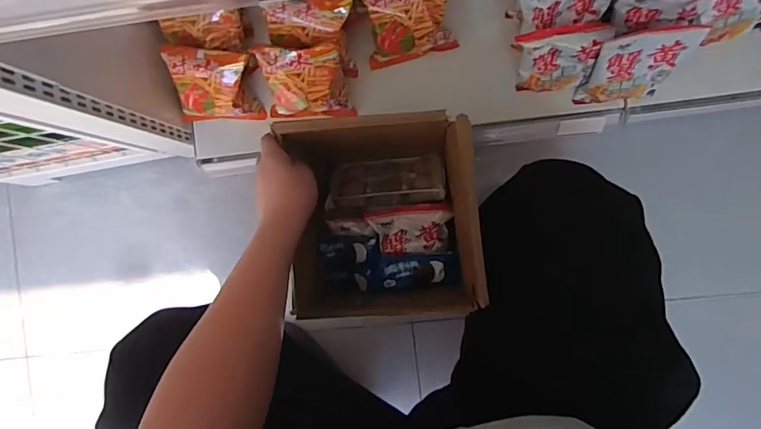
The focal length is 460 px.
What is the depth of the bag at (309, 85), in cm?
71.3
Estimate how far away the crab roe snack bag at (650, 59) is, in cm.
65.2
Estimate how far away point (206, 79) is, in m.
0.710
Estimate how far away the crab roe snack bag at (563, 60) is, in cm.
66.7
